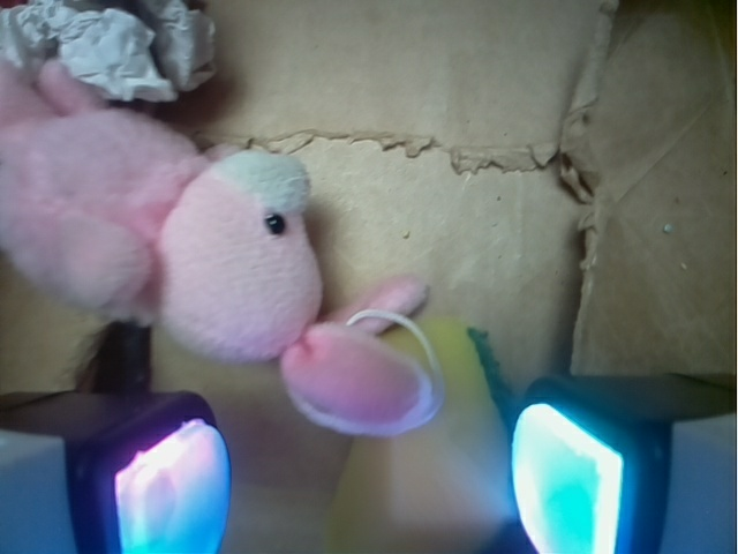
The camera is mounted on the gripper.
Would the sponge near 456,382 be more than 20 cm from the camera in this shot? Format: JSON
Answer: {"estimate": false}
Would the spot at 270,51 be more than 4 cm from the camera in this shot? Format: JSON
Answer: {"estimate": true}
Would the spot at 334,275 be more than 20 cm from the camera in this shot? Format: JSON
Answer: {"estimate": false}
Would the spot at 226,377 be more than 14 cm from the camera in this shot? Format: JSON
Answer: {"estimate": false}
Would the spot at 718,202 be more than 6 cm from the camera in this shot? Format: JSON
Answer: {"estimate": true}
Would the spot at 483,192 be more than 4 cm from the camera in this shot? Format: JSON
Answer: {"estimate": true}
